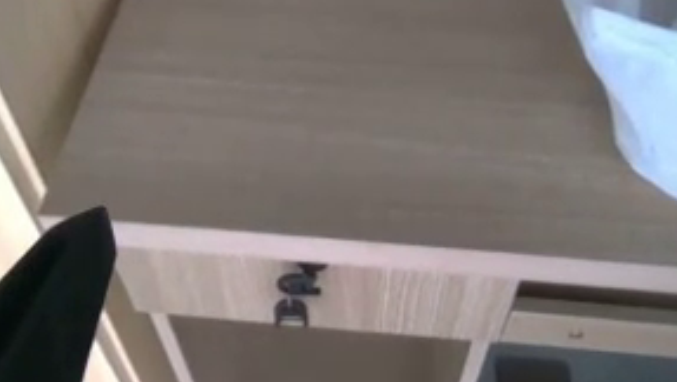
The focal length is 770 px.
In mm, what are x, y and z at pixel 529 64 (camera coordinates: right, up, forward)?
(145, 94, 600)

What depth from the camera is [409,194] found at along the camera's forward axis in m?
0.517

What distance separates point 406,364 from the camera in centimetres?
108.5

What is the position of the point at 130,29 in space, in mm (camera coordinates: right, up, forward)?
(-161, 124, 615)

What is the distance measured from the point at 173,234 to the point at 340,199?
11.1 cm

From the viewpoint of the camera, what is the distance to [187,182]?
52.0cm

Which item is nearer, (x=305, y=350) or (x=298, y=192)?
(x=298, y=192)

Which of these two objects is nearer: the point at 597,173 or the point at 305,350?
the point at 597,173

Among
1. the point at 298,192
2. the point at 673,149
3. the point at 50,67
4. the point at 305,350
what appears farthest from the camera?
the point at 305,350

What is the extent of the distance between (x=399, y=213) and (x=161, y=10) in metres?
0.269

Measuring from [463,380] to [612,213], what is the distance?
269 millimetres

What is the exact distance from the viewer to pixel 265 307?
582 mm

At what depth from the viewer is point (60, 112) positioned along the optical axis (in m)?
0.587

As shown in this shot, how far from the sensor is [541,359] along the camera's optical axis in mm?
1227

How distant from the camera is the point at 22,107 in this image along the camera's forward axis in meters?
0.534

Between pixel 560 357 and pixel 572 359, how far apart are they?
19 mm

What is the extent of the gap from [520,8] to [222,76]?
248 mm

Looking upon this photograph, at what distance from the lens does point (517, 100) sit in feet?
1.890

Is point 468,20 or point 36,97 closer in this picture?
point 36,97

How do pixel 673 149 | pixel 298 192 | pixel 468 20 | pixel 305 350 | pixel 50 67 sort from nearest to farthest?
1. pixel 673 149
2. pixel 298 192
3. pixel 50 67
4. pixel 468 20
5. pixel 305 350

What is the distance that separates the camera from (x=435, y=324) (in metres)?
0.601

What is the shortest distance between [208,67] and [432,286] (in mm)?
233

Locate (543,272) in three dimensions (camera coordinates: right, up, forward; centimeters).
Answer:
(13.3, -5.3, 49.8)
